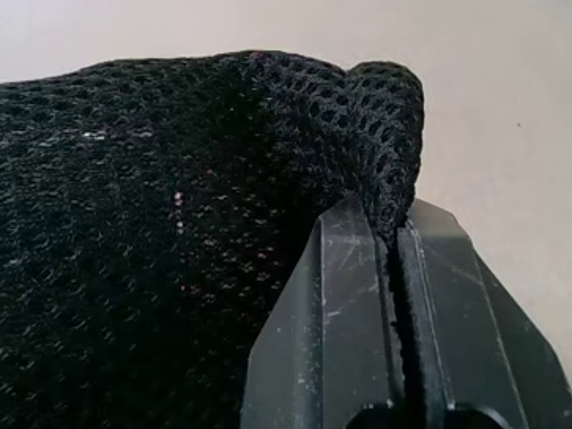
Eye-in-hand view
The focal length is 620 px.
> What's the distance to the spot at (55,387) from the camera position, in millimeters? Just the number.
86
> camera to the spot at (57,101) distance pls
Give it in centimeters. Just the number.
10.9
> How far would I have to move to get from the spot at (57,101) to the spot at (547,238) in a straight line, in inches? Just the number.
9.1
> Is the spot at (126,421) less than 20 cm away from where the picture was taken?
yes
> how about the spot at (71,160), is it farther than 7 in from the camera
no
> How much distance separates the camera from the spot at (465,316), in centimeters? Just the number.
6.3
